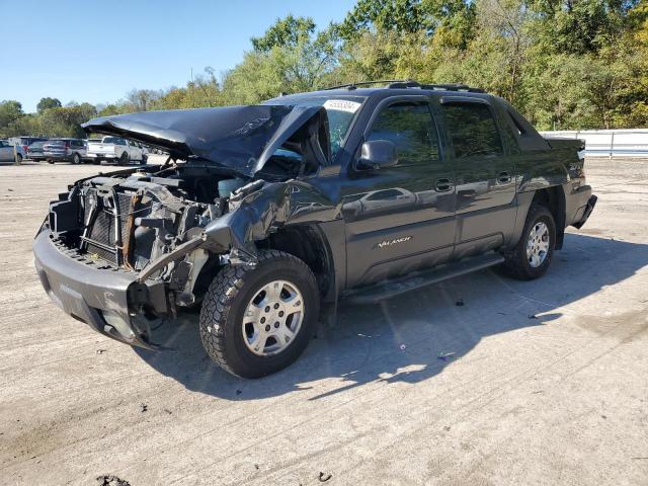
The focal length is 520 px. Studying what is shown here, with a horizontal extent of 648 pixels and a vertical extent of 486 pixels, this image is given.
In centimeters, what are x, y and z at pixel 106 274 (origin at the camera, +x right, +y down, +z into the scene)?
(-132, 19, 318)

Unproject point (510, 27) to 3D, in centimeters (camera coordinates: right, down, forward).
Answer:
(1208, -1391, 3375)

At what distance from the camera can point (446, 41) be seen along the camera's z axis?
47.4m

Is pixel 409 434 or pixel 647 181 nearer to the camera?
pixel 409 434

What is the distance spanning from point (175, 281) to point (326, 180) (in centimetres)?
123

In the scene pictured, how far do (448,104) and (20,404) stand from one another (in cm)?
398

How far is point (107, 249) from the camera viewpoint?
12.3ft

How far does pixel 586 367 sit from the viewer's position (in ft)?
11.9

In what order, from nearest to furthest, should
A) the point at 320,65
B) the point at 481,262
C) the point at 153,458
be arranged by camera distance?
the point at 153,458, the point at 481,262, the point at 320,65

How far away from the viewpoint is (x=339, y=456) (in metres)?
2.70

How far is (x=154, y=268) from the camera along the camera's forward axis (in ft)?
9.84

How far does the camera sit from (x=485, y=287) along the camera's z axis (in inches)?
217

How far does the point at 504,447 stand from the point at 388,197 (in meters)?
1.92

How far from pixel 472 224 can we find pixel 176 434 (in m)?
3.09

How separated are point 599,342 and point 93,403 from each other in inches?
144

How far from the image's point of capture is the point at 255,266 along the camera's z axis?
321 centimetres

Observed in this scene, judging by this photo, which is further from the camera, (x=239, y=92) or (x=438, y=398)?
(x=239, y=92)

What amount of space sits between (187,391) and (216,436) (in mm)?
590

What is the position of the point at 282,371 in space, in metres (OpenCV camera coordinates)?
(-0.28, 0.88, 3.59)

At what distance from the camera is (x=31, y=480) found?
254 cm

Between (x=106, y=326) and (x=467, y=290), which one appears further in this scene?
(x=467, y=290)

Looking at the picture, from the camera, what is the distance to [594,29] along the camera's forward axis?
34750mm

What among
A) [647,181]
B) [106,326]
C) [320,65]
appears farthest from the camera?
[320,65]
